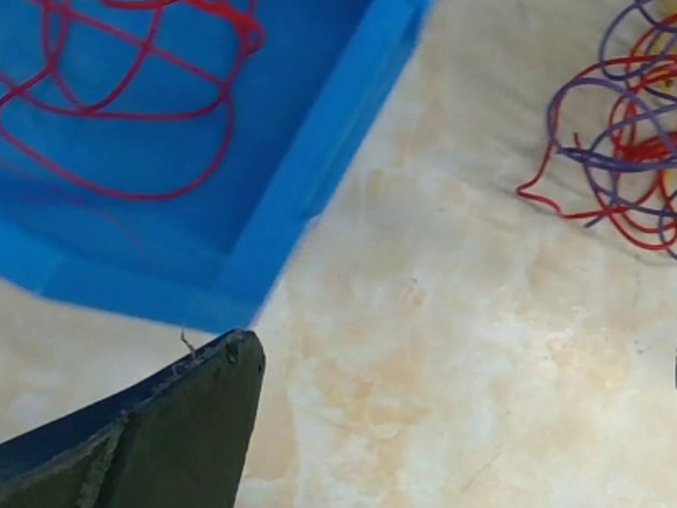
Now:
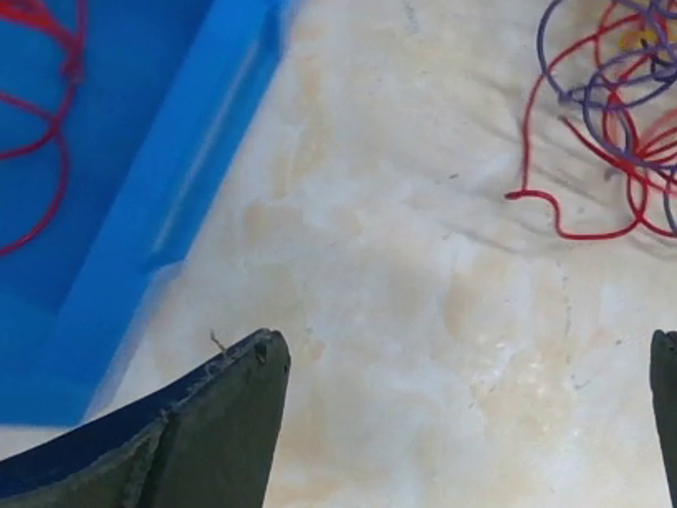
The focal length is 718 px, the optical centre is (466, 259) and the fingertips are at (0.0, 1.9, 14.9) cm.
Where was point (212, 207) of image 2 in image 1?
[346, 172]
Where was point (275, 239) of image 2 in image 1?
[392, 201]
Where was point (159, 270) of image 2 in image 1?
[308, 221]
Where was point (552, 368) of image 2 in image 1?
[618, 332]
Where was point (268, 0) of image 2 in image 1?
[414, 4]
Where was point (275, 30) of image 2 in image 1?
[415, 29]
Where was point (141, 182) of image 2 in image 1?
[301, 152]
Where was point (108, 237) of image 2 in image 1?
[278, 191]
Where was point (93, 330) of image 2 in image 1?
[257, 264]
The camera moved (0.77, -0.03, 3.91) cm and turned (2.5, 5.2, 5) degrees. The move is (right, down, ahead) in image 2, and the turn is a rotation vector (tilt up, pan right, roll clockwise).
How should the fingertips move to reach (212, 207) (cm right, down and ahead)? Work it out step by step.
In image 1: (346, 172)
Lens distortion: small
Without the rotation = (346, 172) rotated by (-2.5, -5.2, -5) degrees = (273, 216)
Shift in x = 273 - 212 = 61 px
Pixels from centre = 273 - 466 = -193 px
Depth = (focal length · move right - pixels from centre · move ahead) / shift = (718 · 0.77 - (-193) · 3.91) / 61 = (552.86 - (-754.63)) / 61 = 1307.49 / 61 = 21.4 cm
Right of the camera = (x - centre x) · depth / focal length = (212 - 466) · 21.4 / 718 = -7.6 cm
Down from the camera = (y - centre y) · depth / focal length = (207 - 259) · 21.4 / 718 = -1.5 cm
From the fingertips = (right, down, depth) - fingertips = (-7.6, -1.5, 21.4) - (0.0, 1.9, 14.9) = (-7.6, -3.4, 6.5) cm
Between the fingers? no
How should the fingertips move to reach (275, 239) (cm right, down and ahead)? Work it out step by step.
In image 1: (392, 201)
Lens distortion: small
Without the rotation = (392, 201) rotated by (-2.5, -5.2, -5) degrees = (322, 241)
Shift in x = 322 - 275 = 47 px
Pixels from centre = 322 - 466 = -144 px
Depth = (focal length · move right - pixels from centre · move ahead) / shift = (718 · 0.77 - (-144) · 3.91) / 47 = (552.86 - (-563.04)) / 47 = 1115.9 / 47 = 23.7 cm
Right of the camera = (x - centre x) · depth / focal length = (275 - 466) · 23.7 / 718 = -6.3 cm
Down from the camera = (y - centre y) · depth / focal length = (239 - 259) · 23.7 / 718 = -0.7 cm
From the fingertips = (right, down, depth) - fingertips = (-6.3, -0.7, 23.7) - (0.0, 1.9, 14.9) = (-6.3, -2.6, 8.8) cm
Between the fingers? no
